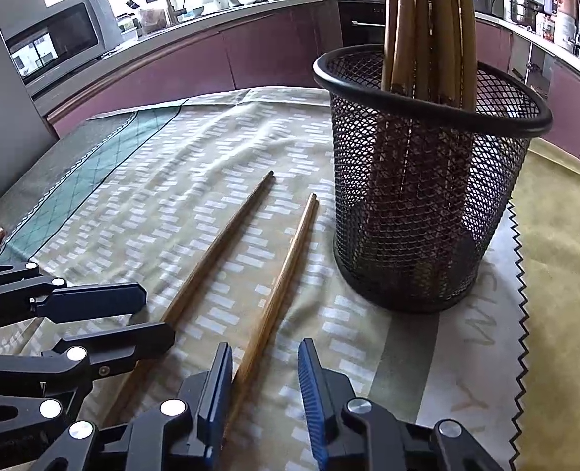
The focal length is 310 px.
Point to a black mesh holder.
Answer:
(425, 191)

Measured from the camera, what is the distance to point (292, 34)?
1.50 meters

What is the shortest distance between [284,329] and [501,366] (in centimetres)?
10.6

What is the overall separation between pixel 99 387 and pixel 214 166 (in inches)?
7.02

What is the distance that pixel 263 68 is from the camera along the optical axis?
128.9 centimetres

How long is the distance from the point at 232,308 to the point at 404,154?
10.7 centimetres

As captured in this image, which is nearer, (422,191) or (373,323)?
(422,191)

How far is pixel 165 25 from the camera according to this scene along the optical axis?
1.19 m

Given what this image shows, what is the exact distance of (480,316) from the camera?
0.12 m

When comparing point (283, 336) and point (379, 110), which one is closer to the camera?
point (379, 110)

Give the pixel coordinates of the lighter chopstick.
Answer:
[286,275]

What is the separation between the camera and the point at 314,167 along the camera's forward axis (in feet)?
0.72

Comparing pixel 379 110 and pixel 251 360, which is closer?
pixel 379 110

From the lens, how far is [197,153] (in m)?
0.26

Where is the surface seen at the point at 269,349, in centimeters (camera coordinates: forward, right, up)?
(12.9, -0.9, -5.0)

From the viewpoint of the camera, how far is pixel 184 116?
328 mm

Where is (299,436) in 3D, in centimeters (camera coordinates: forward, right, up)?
(10.0, 0.5, -7.7)

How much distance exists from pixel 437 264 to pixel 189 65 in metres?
1.02

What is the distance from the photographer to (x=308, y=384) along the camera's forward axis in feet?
0.30
